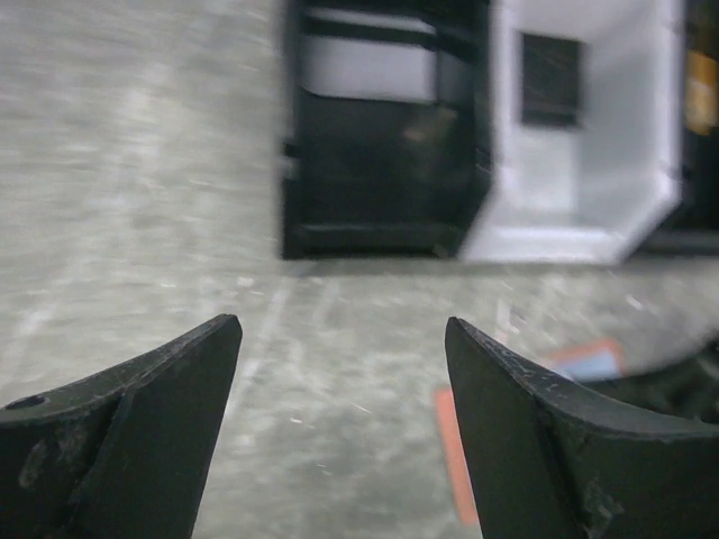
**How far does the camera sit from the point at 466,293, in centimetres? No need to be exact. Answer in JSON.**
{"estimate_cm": 33}

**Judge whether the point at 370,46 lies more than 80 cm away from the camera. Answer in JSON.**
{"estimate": false}

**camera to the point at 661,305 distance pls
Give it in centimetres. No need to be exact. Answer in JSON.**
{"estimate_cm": 36}

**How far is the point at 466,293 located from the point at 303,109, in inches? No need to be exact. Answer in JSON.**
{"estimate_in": 7}

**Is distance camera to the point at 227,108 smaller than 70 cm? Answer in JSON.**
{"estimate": true}

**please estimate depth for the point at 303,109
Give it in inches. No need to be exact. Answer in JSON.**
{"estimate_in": 12}

